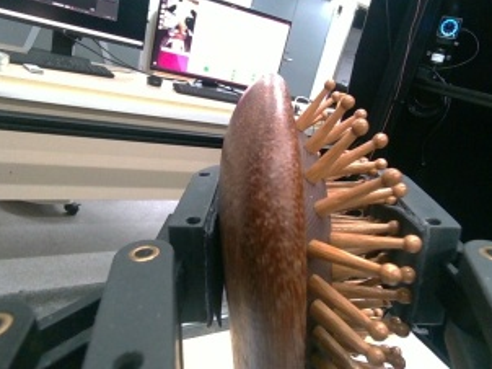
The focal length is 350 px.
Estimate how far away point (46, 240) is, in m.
1.504
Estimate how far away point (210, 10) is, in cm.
152.9
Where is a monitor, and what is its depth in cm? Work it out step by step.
Location: (219, 40)
Edges: (155, 26), (282, 53)
Apparent size = sqrt((282 - 155)^2 + (53 - 26)^2) = 130 px
Actual size: about 60.5 cm
Distance from the camera = focal length * actual size / apparent size = 350 * 60.5 / 130 = 162.9 cm
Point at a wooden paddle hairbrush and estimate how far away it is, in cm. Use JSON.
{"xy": [315, 281], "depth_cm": 8.4}
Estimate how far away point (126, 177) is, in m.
1.337
